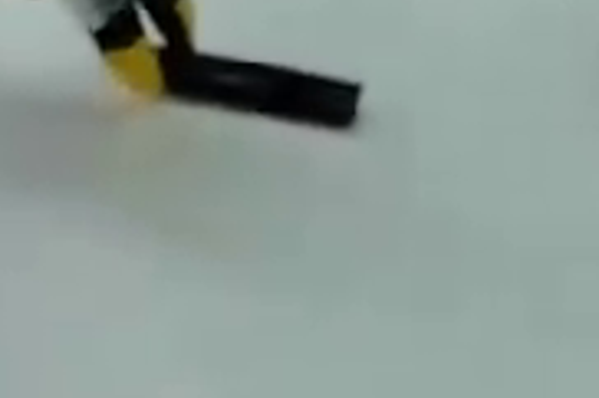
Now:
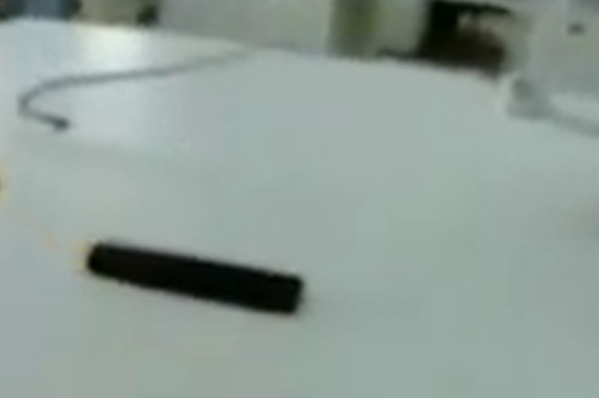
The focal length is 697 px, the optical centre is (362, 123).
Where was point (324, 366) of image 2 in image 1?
[383, 191]
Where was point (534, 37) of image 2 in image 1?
out of view
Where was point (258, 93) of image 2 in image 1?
out of view
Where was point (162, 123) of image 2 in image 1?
out of view
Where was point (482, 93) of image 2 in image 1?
out of view
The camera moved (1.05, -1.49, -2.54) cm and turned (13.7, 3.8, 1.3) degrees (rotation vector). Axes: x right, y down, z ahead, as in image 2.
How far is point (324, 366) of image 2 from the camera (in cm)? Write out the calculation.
In image 1: (383, 191)
Lens distortion: too large to triangulate
Depth ≈ 37.9 cm
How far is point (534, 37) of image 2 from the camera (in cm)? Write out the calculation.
In image 1: out of view, so can't triangulate
Depth ≈ 282.7 cm
